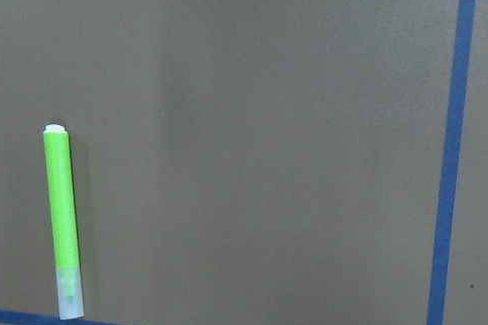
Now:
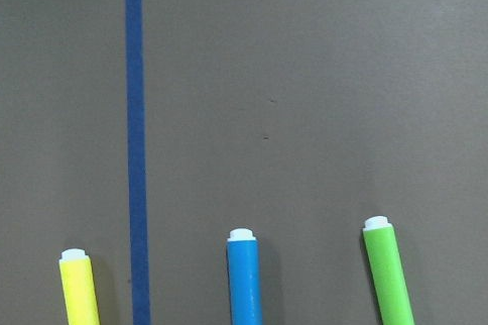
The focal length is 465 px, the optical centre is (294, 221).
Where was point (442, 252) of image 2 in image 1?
[104, 157]
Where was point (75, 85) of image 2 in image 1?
out of view
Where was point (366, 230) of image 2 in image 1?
[45, 133]
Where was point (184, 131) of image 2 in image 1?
out of view
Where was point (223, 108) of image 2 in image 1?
out of view
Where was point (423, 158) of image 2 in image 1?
[100, 84]
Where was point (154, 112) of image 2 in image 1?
out of view
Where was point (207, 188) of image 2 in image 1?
out of view
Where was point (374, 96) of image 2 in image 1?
[70, 31]
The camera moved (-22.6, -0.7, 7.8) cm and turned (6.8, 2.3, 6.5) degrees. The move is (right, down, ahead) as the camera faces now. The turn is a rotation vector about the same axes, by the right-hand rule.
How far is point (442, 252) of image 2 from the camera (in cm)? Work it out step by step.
In image 1: (104, 157)
Lens distortion: small
With the camera's turn undone = (104, 157) rotated by (-6.8, -2.3, -6.5) degrees = (80, 235)
Disparity in x = 80 - 442 = -362 px
Pixels from centre = 80 - 294 = -214 px
Depth = (focal length * move right - pixels from centre * move ahead) / disparity = (465 * (-22.6) - (-214) * 7.8) / (-362) = (-10509 - (-1669.2)) / (-362) = -8839.8 / (-362) = 24.4 cm
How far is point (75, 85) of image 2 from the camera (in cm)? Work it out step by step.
In image 1: out of view, so can't triangulate
Estimated depth: about 26.8 cm
